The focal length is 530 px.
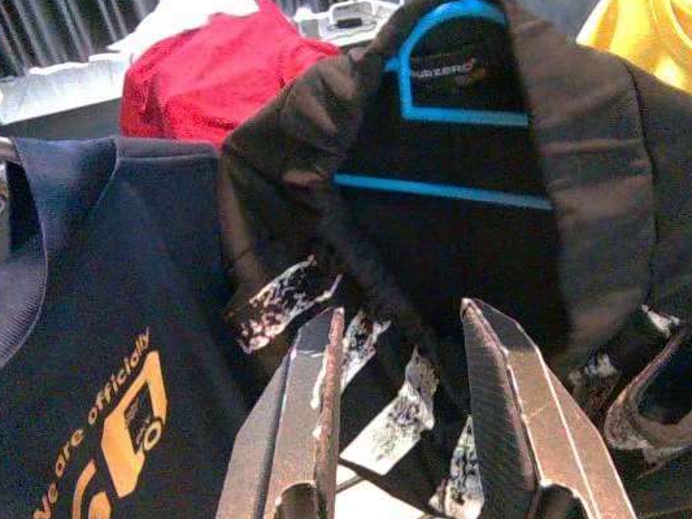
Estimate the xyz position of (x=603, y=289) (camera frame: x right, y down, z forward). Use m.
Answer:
(0.135, 0.016, 0.273)

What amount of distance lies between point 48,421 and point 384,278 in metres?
0.214

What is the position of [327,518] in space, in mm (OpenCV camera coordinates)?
(-2, 35, 73)

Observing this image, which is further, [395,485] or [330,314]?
[395,485]

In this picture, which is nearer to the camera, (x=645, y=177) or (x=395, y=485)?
(x=645, y=177)

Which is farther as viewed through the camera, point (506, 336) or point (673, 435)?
point (673, 435)

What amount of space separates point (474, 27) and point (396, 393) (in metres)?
0.282

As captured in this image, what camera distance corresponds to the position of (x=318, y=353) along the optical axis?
0.092m

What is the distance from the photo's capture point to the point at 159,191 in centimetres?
33.7

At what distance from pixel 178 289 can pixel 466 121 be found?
0.217 m

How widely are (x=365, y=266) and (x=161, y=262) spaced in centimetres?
13.5

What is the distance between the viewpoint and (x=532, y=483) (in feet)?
0.225

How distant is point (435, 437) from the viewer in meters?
0.438

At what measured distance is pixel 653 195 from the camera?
0.819ft

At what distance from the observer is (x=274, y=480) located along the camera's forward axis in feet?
0.229

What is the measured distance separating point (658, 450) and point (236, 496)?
13.44 inches

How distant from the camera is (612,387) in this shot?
1.105ft

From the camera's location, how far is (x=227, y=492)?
0.071 meters

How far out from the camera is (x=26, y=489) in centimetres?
26.2

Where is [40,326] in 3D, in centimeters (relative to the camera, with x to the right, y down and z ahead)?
(-14.5, 3.2, 25.5)

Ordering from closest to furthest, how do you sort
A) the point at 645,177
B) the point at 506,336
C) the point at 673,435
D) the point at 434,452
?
the point at 506,336, the point at 645,177, the point at 673,435, the point at 434,452

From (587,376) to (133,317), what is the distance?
0.962ft

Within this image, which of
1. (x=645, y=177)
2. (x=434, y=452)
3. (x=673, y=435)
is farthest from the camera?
(x=434, y=452)
